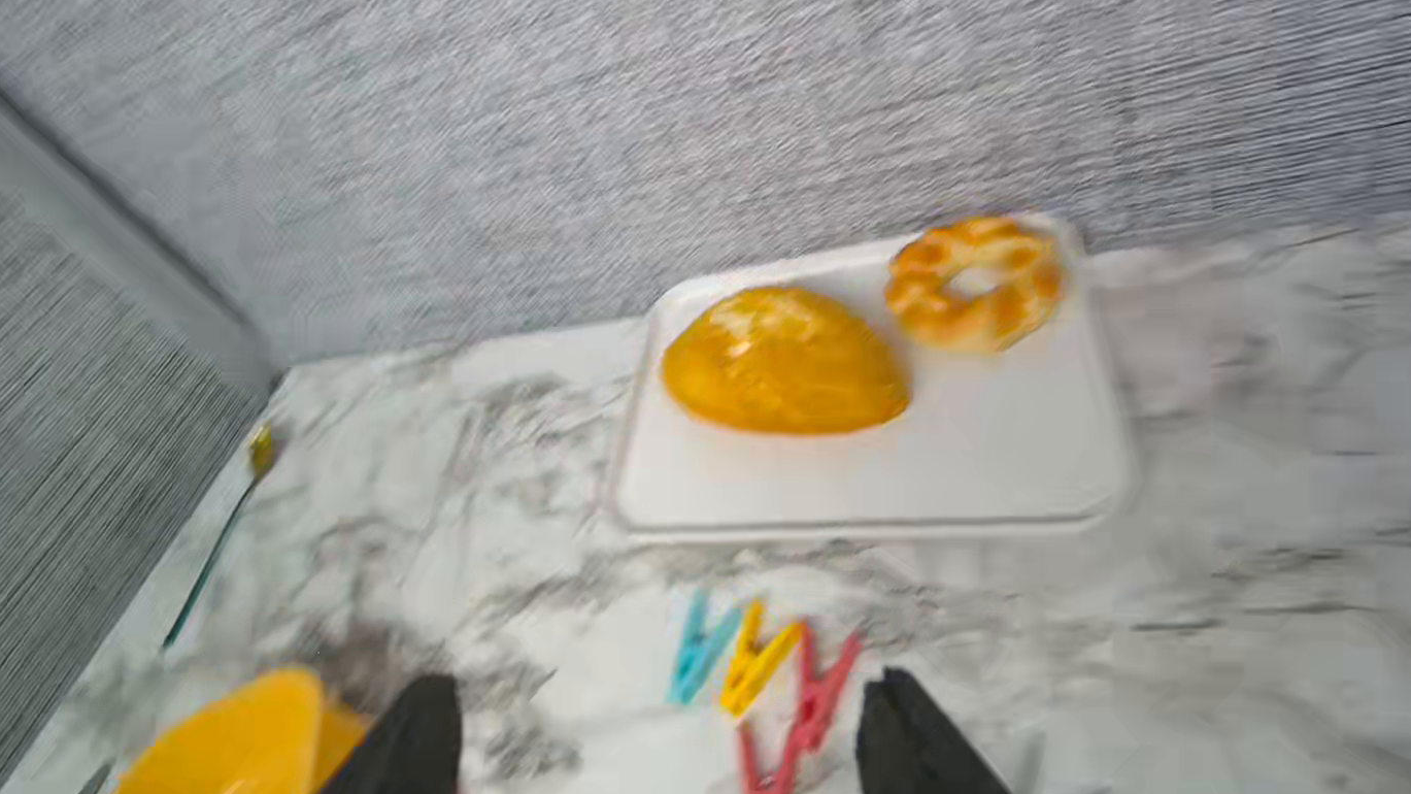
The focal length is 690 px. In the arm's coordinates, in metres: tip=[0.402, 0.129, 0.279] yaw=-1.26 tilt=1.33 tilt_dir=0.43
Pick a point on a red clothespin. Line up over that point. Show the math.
Red clothespin: at (763, 785)
Where the gripper would land: below the picture
Offset right in the picture ≈ -0.067 m
Offset up in the picture ≈ 0.072 m
Picture right, in the arm's axes = (cos(yaw), sin(yaw)) = (cos(-1.26), sin(-1.26)) = (0.306, -0.952)
Picture up, in the arm's axes = (-sin(yaw), cos(yaw)) = (0.952, 0.306)
Move = offset right * picture right + offset up * picture up = -0.067 * (0.306, -0.952) + 0.072 * (0.952, 0.306) = (0.048, 0.086) m
Target = tip + move = (0.402, 0.129) + (0.048, 0.086) = (0.450, 0.215) m
Length of the move = sqrt(0.048^2 + 0.086^2) = 0.098 m
Lined up already (within 0.02 m)? 0.098 >= 0.02, so no
